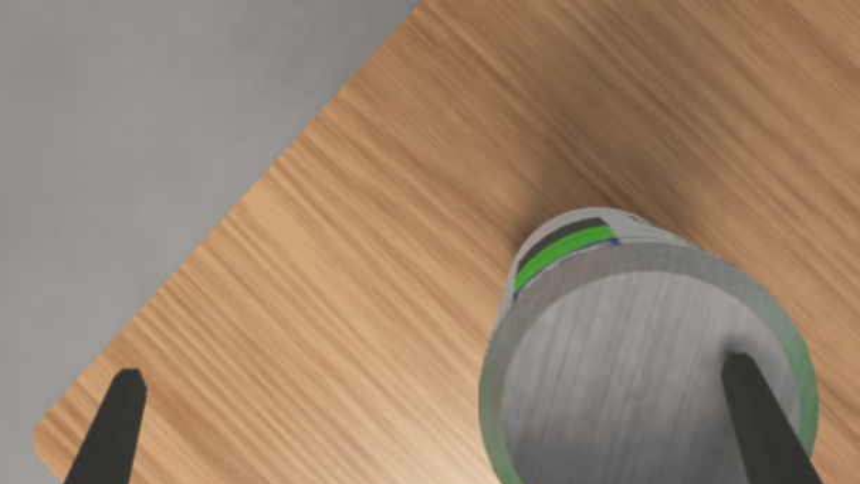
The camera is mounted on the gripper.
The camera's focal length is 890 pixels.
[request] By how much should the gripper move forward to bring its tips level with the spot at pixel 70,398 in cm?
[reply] Approx. 9.2 cm.
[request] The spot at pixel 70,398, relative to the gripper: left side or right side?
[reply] Left.
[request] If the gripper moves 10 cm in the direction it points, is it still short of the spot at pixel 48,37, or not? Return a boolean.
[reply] True
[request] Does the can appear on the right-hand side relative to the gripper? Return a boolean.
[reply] True
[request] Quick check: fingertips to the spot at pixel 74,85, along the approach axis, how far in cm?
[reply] Approx. 16.0 cm.
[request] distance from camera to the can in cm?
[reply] Approx. 13.8 cm.
